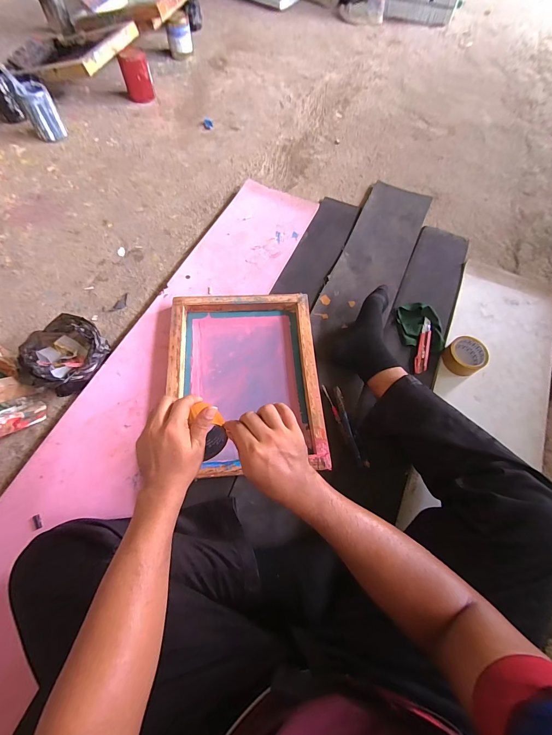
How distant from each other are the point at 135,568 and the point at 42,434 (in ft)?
1.671

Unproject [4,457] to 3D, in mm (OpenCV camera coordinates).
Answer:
(-579, 193, 660)

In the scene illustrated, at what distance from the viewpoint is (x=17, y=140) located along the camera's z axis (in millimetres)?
1073

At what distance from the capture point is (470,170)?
44.15 inches

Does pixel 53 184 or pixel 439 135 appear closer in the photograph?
pixel 53 184

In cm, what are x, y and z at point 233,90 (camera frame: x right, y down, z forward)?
(-17.7, -114.6, 127.8)

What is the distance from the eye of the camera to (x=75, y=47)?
124.0 centimetres

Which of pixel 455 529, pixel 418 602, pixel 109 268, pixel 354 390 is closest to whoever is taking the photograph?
pixel 418 602

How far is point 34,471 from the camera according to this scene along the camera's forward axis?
24.90 inches

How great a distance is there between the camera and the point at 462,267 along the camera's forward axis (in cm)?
93.2

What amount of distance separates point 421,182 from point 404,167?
89 millimetres

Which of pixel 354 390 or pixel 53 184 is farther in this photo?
pixel 53 184

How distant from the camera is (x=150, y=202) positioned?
99.5cm

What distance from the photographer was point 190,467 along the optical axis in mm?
411

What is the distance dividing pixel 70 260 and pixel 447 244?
44.59 inches

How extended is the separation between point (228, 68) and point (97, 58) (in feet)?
1.782

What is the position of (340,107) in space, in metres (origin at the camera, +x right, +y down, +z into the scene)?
(0.262, -1.059, 1.261)

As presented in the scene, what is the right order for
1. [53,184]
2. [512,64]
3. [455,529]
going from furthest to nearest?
[512,64] > [53,184] > [455,529]

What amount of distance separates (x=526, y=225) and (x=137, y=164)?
1.311 metres

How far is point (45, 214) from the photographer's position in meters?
0.945

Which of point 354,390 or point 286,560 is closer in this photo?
point 286,560

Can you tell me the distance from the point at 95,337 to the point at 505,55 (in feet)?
7.139

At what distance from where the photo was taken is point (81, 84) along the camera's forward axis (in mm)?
1219
